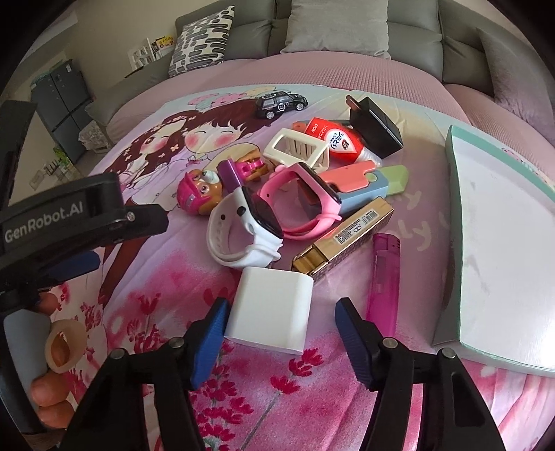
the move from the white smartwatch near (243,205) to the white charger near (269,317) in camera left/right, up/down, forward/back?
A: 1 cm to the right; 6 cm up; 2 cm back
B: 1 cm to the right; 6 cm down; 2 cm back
B
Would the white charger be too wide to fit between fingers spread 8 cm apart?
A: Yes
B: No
B
